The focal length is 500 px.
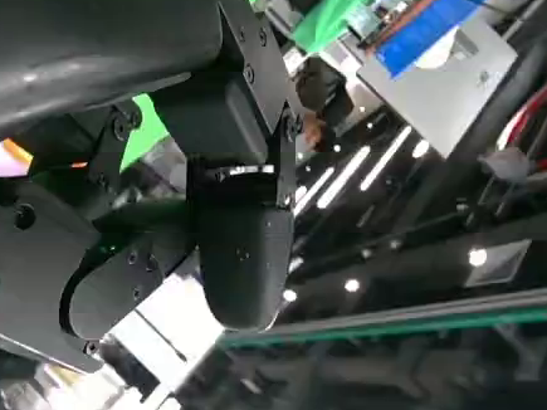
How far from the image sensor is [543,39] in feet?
17.787

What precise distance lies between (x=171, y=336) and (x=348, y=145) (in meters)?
3.482

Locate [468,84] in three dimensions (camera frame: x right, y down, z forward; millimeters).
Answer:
(588, -366, 1542)

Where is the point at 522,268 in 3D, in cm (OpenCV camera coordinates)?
(166.0, 42.6, 345.8)

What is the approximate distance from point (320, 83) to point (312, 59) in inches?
6.47

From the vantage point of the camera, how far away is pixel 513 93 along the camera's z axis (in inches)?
210.03

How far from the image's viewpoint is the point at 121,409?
7.028ft

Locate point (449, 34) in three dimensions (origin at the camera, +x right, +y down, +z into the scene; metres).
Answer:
(0.373, -0.365, 1.078)

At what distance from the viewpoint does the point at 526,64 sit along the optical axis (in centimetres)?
536.9

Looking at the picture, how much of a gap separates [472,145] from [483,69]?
3.877 meters

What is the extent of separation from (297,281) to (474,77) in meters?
3.950

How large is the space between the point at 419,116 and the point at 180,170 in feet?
5.594

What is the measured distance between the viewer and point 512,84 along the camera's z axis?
532.8cm

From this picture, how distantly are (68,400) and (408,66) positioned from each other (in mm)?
1874

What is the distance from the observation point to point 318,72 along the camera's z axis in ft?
10.648

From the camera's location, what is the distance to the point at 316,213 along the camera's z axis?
589.4cm

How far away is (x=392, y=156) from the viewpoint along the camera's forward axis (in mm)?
5547

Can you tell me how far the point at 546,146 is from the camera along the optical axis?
4.820m
